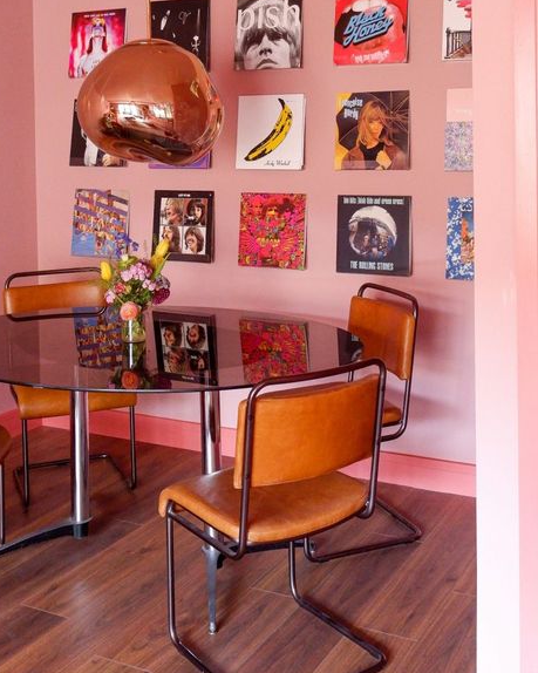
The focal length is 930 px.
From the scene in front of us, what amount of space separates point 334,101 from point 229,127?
0.55 metres

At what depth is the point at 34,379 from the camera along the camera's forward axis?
2726 mm

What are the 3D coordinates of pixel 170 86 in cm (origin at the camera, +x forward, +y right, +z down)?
(296, -32, -81)

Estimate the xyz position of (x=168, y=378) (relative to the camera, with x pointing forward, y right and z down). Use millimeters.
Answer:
(2753, -296, 120)

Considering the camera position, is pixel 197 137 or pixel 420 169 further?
pixel 420 169

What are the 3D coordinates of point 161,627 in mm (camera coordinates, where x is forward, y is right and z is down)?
(2936, -330, 890)

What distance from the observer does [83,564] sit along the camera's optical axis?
338cm

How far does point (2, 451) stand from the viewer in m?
3.26

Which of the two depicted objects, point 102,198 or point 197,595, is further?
point 102,198

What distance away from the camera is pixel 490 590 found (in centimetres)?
230

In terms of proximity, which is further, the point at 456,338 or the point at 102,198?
the point at 102,198

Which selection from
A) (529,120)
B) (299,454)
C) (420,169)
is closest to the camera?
(529,120)

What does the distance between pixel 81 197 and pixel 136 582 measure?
2232mm

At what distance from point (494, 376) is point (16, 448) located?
10.1 ft

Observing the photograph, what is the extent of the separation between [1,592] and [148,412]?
1658mm

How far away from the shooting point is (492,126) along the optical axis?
2125mm

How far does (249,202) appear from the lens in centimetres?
428

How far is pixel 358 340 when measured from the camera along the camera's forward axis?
3.22 meters

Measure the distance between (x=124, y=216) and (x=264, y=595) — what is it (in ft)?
7.21

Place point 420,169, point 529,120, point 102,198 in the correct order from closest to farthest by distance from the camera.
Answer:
point 529,120, point 420,169, point 102,198

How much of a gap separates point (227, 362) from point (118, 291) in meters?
0.56

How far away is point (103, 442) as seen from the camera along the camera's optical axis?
4.72m

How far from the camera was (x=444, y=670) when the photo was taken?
2.68 m
